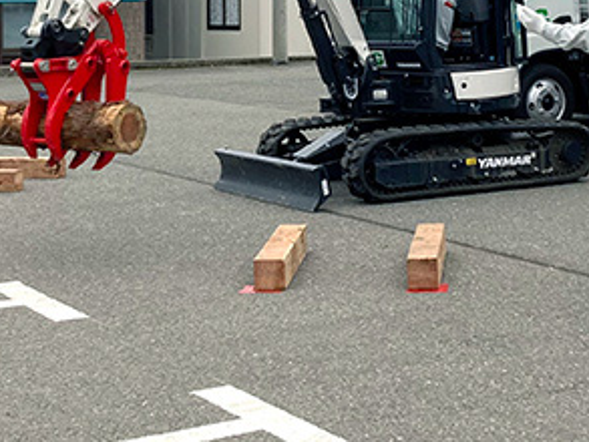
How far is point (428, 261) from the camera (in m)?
8.344
